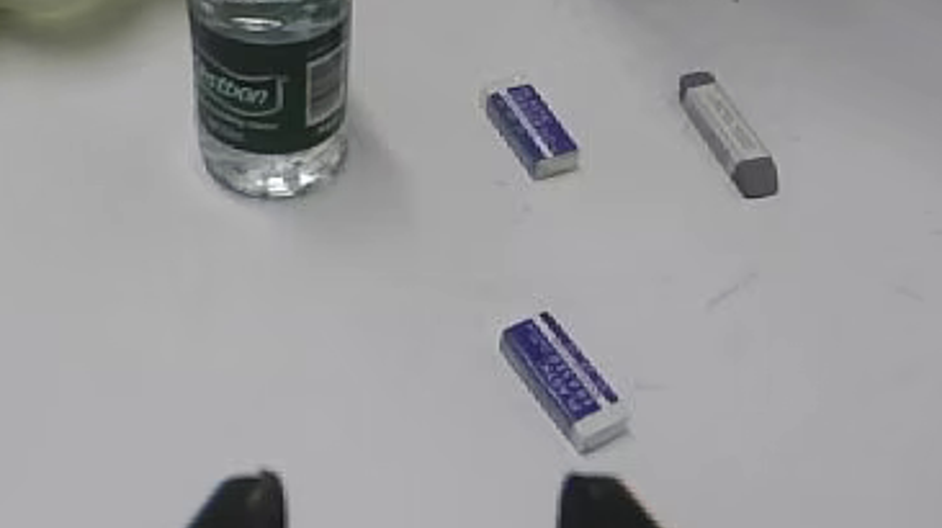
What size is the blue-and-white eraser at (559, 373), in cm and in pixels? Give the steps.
Actual size ≈ 5.0 cm
Endpoints: (520, 322), (608, 438)
Apparent size = √((608 - 520)² + (438 - 322)²) = 146 px
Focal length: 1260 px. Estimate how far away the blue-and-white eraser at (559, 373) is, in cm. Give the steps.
Depth = focal length × actual size / apparent size = 1260 × 5.0 / 146 = 43.2 cm
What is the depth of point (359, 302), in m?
0.46
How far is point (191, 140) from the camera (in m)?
0.51
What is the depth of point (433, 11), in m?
0.57
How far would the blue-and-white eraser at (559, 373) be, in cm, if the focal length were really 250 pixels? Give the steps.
Depth = focal length × actual size / apparent size = 250 × 5.0 / 146 = 8.6 cm
